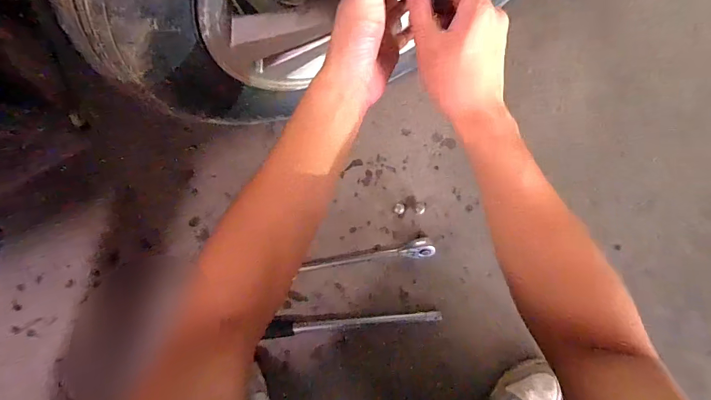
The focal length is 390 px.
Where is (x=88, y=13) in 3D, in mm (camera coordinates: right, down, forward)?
(-189, -132, 274)

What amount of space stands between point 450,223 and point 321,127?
45.8 cm

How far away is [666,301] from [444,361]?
450 millimetres

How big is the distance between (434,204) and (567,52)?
42.1 centimetres

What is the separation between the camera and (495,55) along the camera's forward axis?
13.49 inches

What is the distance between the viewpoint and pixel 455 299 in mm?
739

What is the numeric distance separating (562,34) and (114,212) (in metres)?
0.942

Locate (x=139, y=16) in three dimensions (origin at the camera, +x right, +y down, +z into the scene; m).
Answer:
(-0.159, -0.135, 0.286)

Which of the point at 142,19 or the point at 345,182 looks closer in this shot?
the point at 142,19

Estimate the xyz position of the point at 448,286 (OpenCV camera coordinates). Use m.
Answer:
(0.177, 0.165, 0.742)

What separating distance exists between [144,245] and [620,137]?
0.963 m

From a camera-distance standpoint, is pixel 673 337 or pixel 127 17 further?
pixel 673 337

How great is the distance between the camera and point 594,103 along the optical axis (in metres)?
0.773

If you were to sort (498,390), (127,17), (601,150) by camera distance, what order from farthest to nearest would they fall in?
(601,150), (498,390), (127,17)

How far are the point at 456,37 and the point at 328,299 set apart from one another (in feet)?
1.796

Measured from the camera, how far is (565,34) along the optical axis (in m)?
0.790

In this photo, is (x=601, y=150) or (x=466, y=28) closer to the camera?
(x=466, y=28)

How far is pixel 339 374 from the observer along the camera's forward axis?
743mm

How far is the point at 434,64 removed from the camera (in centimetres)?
34.4

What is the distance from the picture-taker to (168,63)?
1.186 ft

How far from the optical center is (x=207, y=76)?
0.427m

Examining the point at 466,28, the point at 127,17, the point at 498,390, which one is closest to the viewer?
the point at 127,17

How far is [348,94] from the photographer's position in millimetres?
354
